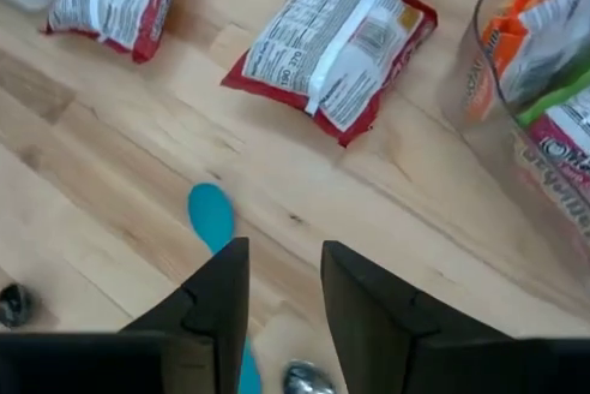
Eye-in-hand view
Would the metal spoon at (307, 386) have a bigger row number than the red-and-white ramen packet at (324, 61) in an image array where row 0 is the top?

yes

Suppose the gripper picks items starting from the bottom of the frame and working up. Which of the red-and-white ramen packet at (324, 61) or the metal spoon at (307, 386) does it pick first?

the metal spoon

